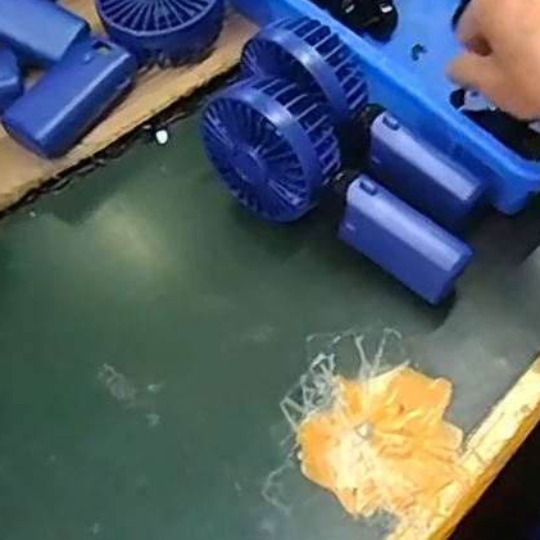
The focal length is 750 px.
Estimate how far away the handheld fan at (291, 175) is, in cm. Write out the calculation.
Edge pixels: (218, 93), (437, 304)
Physical size ≈ 18.8 cm
Apparent size = sqrt((437 - 218)^2 + (304 - 93)^2) = 304 px
Distance = focal length * physical size / apparent size = 750 * 18.8 / 304 = 46.4 cm
